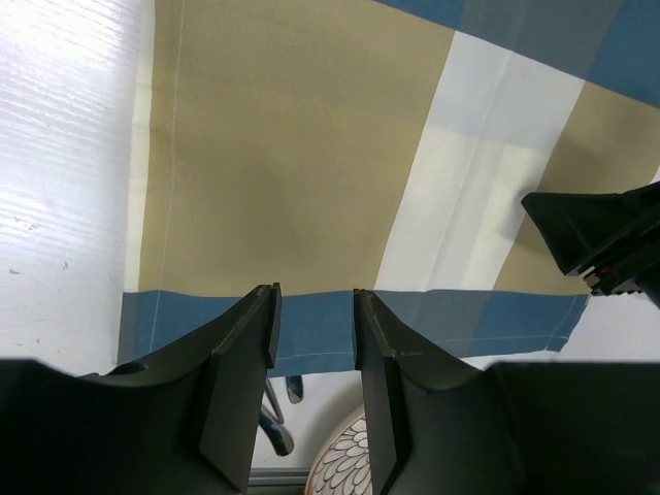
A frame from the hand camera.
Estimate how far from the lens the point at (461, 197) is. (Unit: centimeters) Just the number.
32.7
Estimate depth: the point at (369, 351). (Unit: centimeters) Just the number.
10.6
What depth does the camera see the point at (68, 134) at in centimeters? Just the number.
21.3
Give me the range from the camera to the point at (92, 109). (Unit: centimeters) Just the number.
21.2
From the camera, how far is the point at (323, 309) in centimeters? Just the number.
32.6
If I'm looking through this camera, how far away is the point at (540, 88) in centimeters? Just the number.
30.7
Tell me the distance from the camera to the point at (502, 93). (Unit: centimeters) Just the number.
29.7
